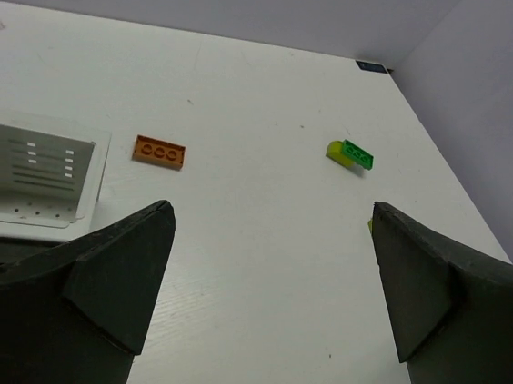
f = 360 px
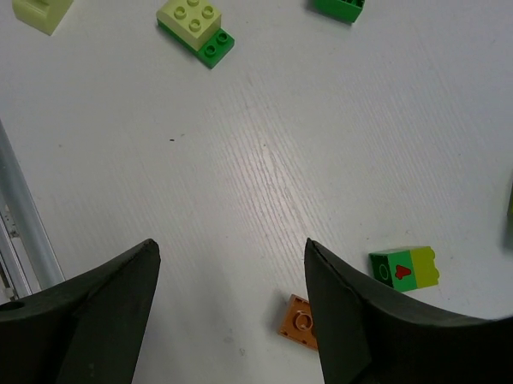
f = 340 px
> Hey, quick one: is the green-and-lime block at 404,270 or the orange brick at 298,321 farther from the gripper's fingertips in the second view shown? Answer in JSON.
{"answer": "green-and-lime block"}
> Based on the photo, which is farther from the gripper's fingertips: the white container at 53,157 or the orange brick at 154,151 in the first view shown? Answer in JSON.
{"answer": "orange brick"}
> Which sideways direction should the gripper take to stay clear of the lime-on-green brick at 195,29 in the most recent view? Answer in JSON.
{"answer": "right"}
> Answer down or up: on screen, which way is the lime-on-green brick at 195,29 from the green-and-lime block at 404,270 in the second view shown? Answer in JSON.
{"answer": "up"}
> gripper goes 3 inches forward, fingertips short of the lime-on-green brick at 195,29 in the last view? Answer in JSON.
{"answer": true}
